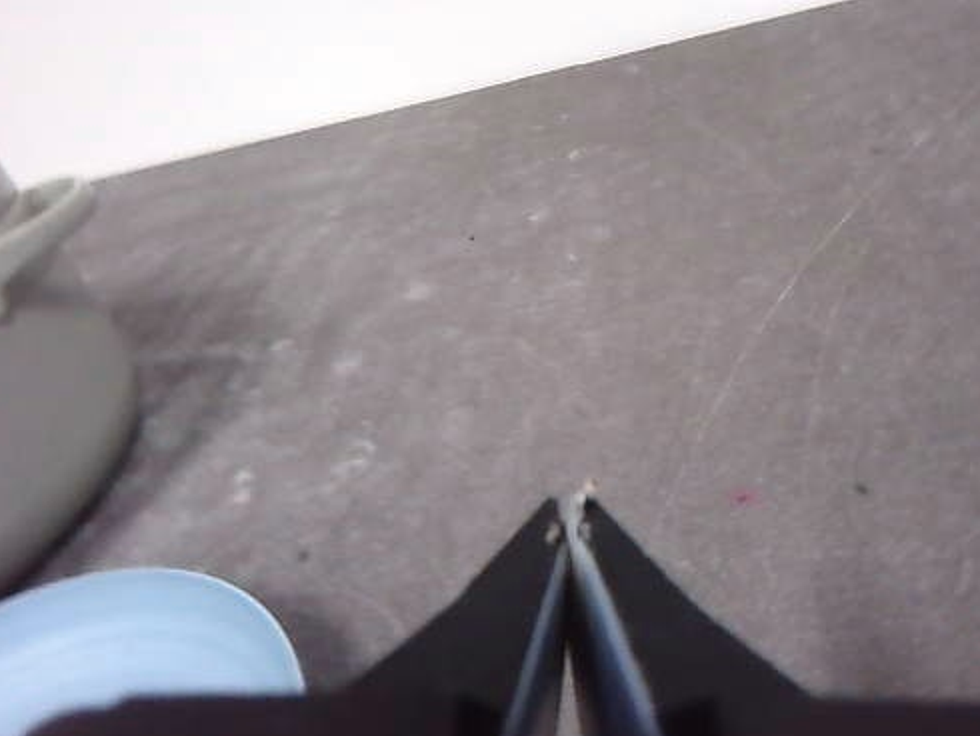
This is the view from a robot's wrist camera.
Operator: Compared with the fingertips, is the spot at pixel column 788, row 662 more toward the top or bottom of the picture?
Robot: bottom
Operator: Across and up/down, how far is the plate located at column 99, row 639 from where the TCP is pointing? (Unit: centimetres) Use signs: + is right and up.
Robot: [-15.7, -12.8]
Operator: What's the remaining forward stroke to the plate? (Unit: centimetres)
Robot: 13.2
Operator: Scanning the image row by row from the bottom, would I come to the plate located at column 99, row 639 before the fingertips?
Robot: yes
